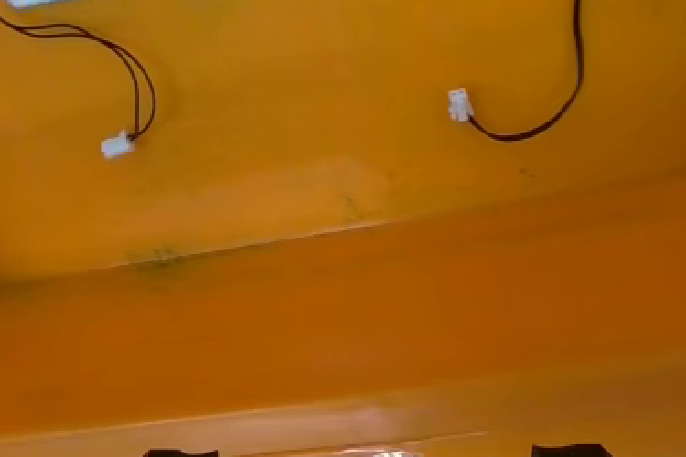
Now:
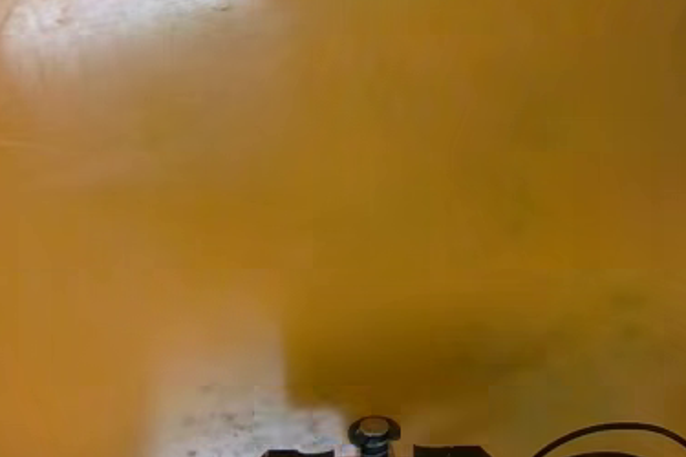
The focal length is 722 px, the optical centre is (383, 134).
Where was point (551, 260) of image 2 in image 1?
out of view
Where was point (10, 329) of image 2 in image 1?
out of view
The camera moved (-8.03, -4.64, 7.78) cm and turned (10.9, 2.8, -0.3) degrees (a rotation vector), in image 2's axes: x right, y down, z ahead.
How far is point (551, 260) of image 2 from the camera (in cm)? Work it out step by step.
Same point in image 1: out of view, so can't triangulate
Depth by eye ≈ 10.8 cm
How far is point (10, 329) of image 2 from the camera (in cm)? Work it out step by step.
Same point in image 1: out of view, so can't triangulate
Depth by eye ≈ 11.3 cm
